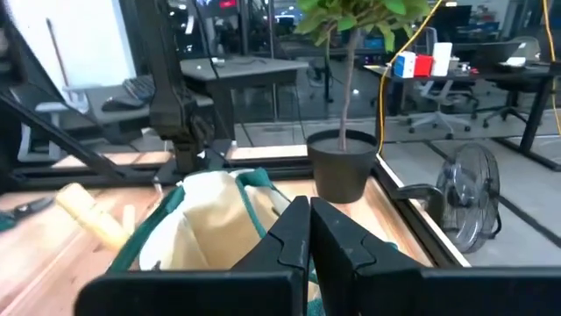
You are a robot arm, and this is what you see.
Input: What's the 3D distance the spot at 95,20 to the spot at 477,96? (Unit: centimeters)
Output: 453.8 centimeters
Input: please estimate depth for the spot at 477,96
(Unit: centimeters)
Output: 357.5 centimeters
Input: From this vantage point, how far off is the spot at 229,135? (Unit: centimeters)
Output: 105.2 centimeters
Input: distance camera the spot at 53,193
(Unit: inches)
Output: 21.5 inches
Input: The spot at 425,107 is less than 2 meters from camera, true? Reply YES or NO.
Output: NO
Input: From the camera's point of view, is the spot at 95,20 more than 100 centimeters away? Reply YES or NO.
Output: YES
